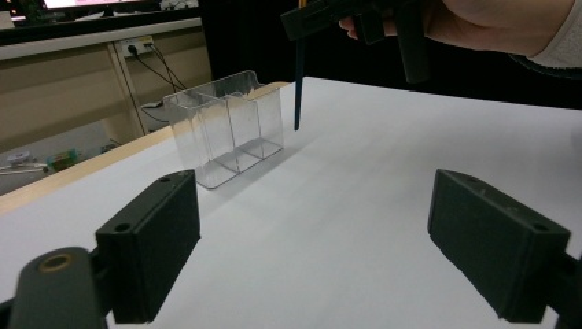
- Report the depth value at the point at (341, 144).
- 42.0 cm
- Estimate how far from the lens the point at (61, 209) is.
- 33.1 cm
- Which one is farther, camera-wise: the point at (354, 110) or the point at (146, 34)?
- The point at (146, 34)
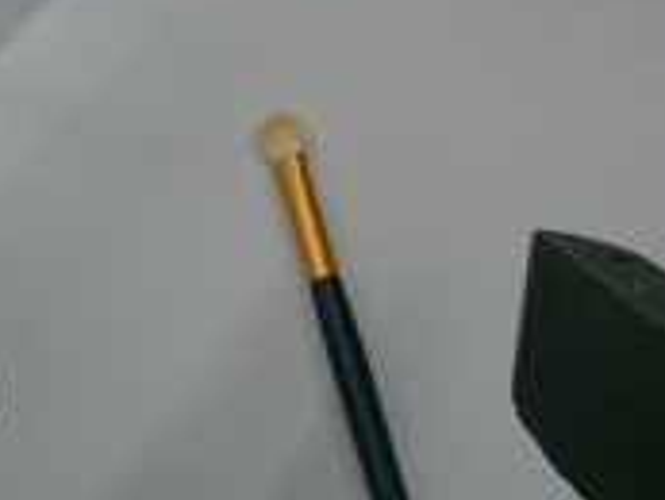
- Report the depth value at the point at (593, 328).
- 9.5 cm
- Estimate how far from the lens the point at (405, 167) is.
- 21.8 cm
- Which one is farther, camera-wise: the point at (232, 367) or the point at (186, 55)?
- The point at (186, 55)
